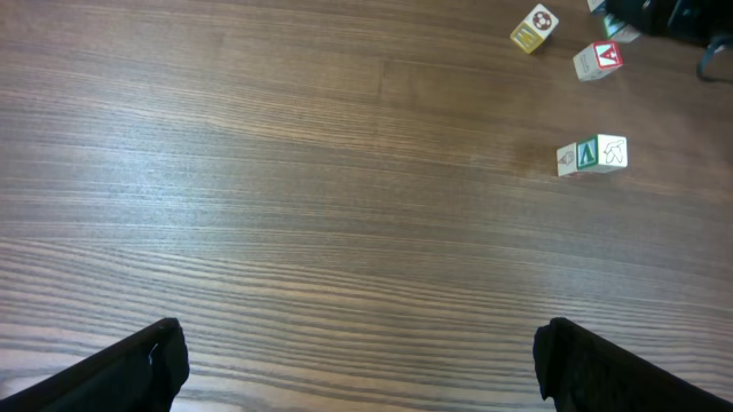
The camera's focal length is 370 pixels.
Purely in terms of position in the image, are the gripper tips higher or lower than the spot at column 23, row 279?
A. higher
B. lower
B. lower
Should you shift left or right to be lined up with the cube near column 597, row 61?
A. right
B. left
A. right
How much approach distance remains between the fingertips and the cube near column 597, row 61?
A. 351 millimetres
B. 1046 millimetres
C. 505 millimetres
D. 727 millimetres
A. 351 millimetres
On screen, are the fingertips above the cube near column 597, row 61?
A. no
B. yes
A. no
